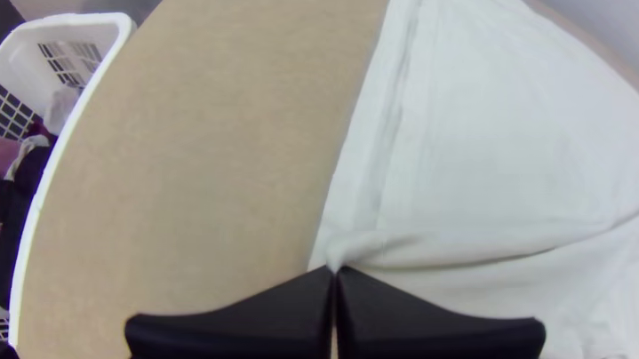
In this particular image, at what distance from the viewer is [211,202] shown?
0.189m

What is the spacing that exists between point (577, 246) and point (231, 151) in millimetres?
274

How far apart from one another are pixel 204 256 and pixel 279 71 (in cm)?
14.3

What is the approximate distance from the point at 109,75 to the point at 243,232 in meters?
0.202

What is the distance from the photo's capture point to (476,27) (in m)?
0.251

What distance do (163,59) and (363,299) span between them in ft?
0.838

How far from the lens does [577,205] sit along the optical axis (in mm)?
193

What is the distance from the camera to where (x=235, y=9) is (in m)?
0.248

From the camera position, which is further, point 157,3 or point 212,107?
point 157,3

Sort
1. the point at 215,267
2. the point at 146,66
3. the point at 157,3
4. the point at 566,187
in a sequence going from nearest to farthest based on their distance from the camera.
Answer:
the point at 215,267, the point at 566,187, the point at 146,66, the point at 157,3

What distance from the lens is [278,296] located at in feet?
0.228

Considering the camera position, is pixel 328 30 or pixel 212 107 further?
pixel 328 30

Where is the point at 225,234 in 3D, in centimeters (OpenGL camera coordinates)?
(-5.9, -3.3, -18.2)

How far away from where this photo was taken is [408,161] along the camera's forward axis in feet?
0.659

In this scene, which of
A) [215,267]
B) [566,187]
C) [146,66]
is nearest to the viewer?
[215,267]

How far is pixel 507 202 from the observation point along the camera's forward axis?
0.193 metres

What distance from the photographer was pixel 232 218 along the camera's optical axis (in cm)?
18.6

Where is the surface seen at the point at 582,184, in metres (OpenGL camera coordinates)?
(0.235, -0.001, -0.200)

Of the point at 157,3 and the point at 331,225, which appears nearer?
the point at 331,225

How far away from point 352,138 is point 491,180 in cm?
10.6

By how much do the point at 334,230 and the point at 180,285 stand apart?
0.104 m

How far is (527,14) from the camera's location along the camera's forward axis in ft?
0.890

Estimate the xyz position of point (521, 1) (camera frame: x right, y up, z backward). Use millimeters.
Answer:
(254, 234, -281)
